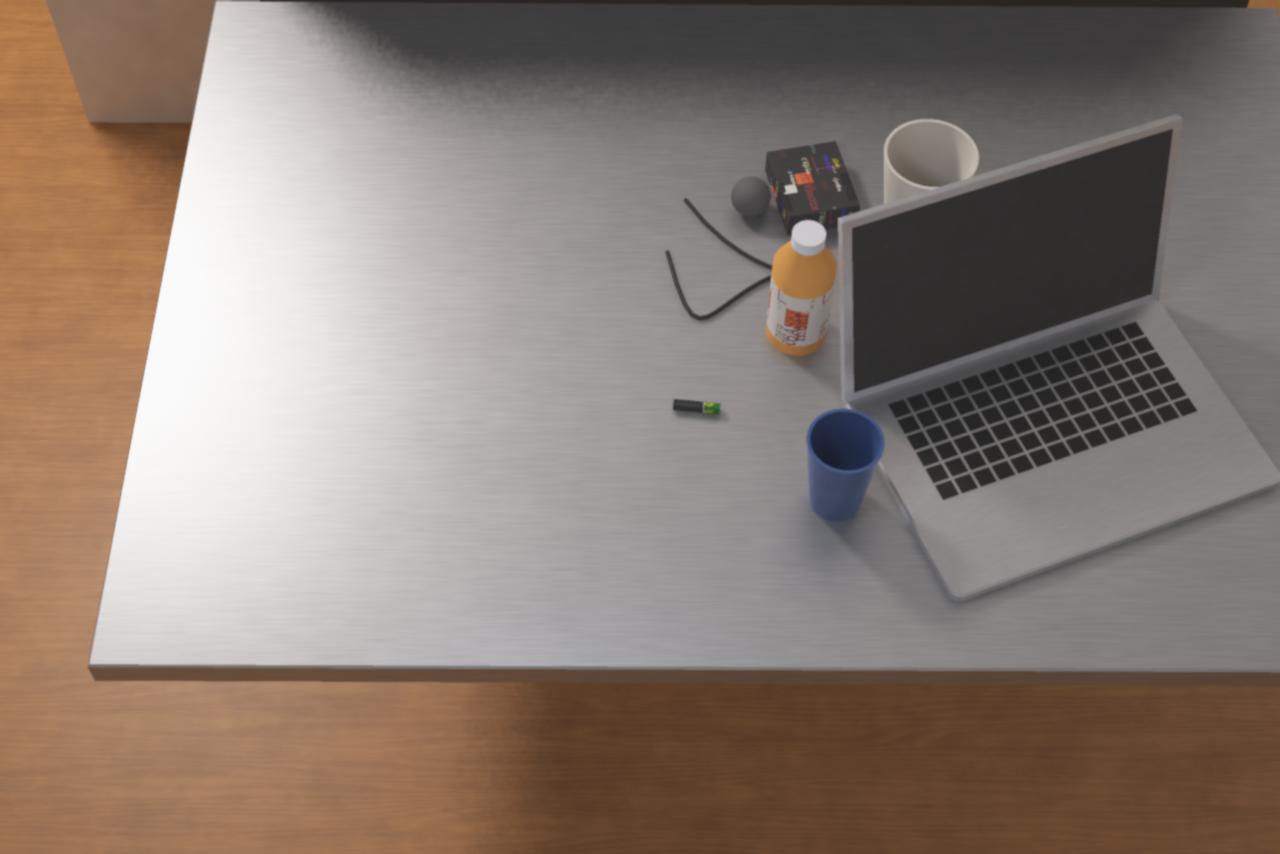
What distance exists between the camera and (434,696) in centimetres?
228.8

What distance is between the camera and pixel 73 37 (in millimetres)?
2685

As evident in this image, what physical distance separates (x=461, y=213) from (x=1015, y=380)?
57.0cm

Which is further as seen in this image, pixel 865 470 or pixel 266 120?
pixel 266 120

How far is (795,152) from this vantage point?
1810mm

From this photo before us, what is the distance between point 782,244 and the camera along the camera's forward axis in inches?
70.06

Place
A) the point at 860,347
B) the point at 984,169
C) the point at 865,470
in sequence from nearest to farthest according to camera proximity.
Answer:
the point at 865,470, the point at 860,347, the point at 984,169

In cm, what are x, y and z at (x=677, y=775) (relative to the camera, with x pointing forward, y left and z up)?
(223.0, -4.7, -43.3)

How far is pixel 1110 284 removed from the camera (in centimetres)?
169.1

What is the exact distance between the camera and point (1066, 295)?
1.68 m

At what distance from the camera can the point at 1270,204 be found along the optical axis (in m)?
1.81

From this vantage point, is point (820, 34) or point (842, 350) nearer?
point (842, 350)

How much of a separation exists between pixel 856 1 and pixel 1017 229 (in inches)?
23.34

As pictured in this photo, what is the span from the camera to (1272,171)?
183.8 cm

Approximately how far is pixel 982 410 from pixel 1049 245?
0.16 m

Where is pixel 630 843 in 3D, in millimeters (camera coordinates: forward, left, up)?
(2181, 12, -506)

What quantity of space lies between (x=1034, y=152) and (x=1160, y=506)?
1.440 feet
